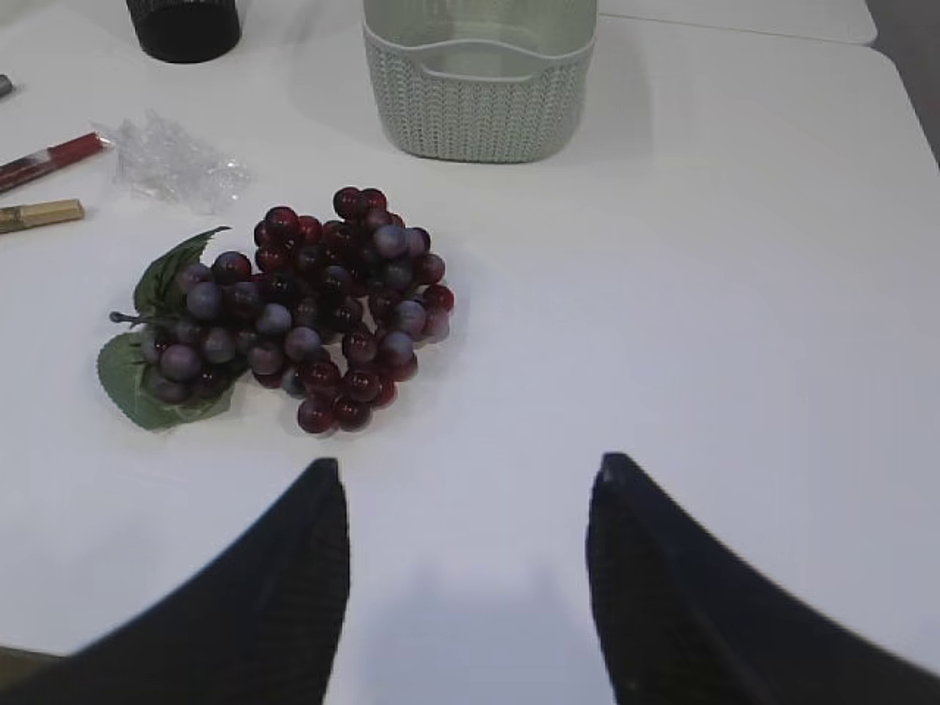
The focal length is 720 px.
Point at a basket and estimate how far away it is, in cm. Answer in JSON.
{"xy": [478, 88], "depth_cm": 44.9}
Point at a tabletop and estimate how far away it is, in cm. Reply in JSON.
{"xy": [705, 263], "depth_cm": 46.0}
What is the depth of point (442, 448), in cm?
37.0
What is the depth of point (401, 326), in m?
0.38
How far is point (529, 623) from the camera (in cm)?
32.0
